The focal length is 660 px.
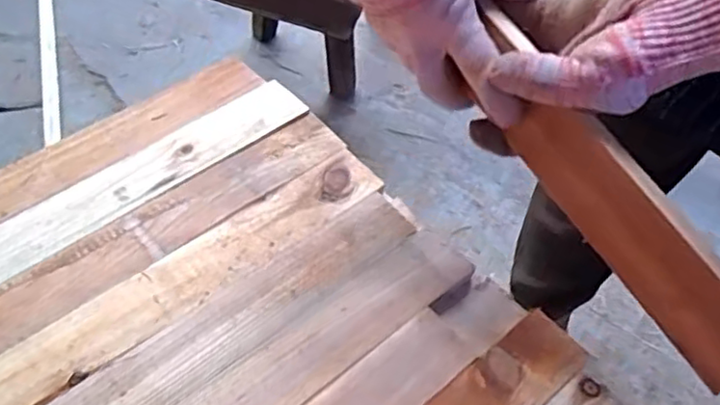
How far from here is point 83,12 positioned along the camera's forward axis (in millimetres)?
1272

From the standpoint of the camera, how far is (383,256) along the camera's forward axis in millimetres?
513

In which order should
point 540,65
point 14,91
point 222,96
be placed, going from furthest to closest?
1. point 14,91
2. point 222,96
3. point 540,65

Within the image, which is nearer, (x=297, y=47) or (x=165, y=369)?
(x=165, y=369)

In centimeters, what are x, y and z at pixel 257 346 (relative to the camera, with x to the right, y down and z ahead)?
(-7.2, 10.2, 45.3)

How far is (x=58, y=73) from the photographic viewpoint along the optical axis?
3.845 ft

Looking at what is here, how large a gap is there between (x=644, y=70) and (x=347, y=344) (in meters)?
0.25

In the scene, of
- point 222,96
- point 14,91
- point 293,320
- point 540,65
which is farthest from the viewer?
point 14,91

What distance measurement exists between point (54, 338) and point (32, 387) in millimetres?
35

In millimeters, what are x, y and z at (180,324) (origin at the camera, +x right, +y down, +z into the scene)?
(-128, 87, 455)

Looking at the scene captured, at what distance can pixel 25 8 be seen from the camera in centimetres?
126.7

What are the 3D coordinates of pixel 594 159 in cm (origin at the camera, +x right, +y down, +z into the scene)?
(14.7, -2.6, 43.3)

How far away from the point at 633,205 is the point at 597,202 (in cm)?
2.1

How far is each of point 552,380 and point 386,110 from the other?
2.600 feet

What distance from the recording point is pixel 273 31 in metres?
1.30

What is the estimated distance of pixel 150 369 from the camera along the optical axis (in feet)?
1.42

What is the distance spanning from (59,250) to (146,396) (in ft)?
0.46

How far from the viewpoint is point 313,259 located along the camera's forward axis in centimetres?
50.2

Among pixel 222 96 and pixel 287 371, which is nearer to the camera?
pixel 287 371

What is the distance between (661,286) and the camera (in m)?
0.41

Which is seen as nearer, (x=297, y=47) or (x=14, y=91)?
(x=14, y=91)

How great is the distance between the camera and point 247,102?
0.60 meters

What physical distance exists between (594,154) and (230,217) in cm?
26.8
